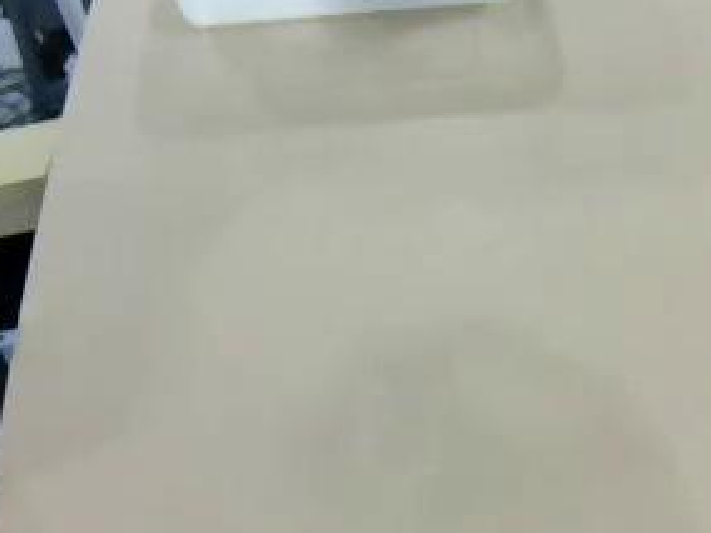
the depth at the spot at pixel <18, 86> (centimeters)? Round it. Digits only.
217
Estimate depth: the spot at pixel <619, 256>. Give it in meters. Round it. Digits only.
0.59
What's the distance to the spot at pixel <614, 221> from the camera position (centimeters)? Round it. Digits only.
61
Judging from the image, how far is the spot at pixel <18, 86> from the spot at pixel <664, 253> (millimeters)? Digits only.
1950
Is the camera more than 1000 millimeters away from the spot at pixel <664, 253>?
No.
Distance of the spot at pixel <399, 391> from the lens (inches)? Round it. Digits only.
21
